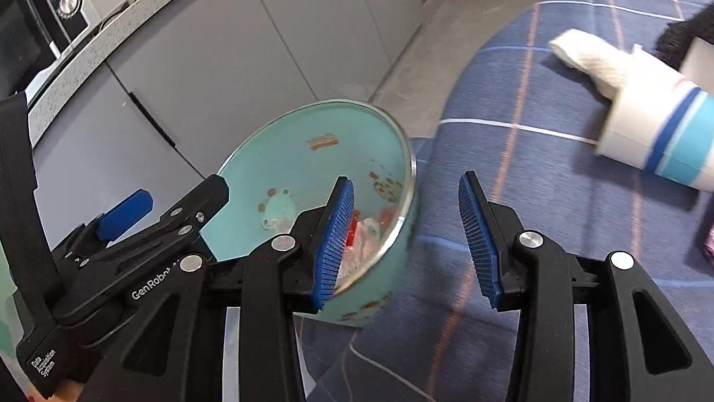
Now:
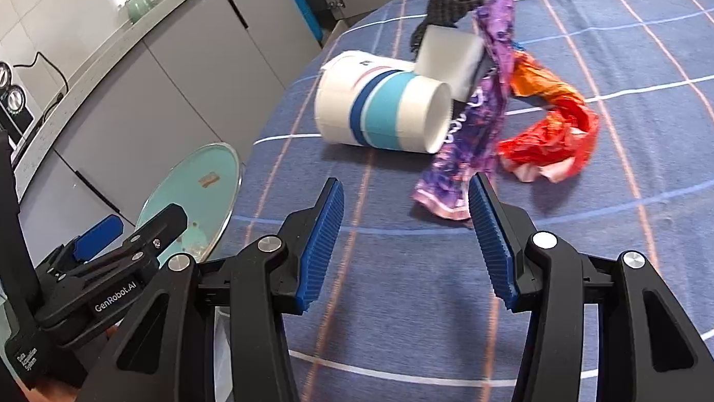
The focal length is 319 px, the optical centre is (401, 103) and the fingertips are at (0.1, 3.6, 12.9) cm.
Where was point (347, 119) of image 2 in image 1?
[651, 137]
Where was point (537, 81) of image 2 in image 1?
out of view
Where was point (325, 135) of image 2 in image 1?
[606, 144]
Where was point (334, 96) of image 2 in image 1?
[643, 102]
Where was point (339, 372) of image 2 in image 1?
out of view
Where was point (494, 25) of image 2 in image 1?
out of view
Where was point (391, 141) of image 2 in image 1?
[687, 174]
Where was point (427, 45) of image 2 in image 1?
[696, 59]
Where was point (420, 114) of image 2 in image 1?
out of view
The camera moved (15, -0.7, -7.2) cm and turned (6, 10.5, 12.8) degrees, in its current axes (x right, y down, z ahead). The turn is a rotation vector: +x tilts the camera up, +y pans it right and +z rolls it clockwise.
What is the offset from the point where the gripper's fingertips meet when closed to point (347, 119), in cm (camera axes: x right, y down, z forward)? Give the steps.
In image 1: (651, 137)
Lens distortion: too large to triangulate
Depth by eye ≈ 22.5 cm
Right of the camera = (x - centre x) * depth / focal length = (347 - 401) * 22.5 / 319 = -3.8 cm
Down from the camera = (y - centre y) * depth / focal length = (119 - 103) * 22.5 / 319 = 1.1 cm
Offset = (right, down, depth) - fingertips = (-3.8, 1.1, 22.5) - (0.1, 3.6, 12.9) = (-3.9, -2.5, 9.6) cm
Would the fingertips close on that exact spot? no
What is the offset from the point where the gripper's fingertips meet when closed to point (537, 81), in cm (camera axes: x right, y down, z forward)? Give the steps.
In image 1: out of view, so can't triangulate
Depth by eye ≈ 22.3 cm
Right of the camera ≈ 10.2 cm
Down from the camera ≈ -1.7 cm
Offset = (right, down, depth) - fingertips = (10.2, -1.7, 22.3) - (0.1, 3.6, 12.9) = (10.1, -5.3, 9.4) cm
Would the fingertips close on that exact spot? no
